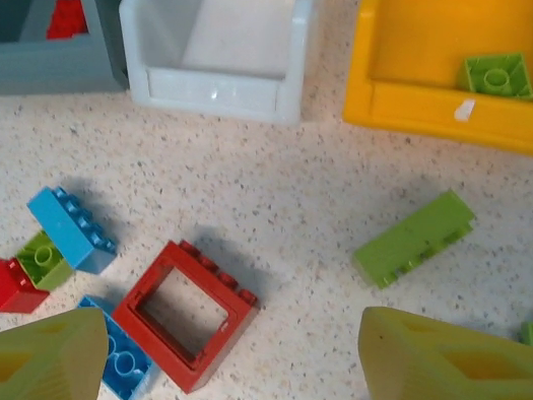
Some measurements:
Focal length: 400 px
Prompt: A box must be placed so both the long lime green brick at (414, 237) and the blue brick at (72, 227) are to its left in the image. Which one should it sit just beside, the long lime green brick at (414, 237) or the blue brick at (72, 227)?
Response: the long lime green brick

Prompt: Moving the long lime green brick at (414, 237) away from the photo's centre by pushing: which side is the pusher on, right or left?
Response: left

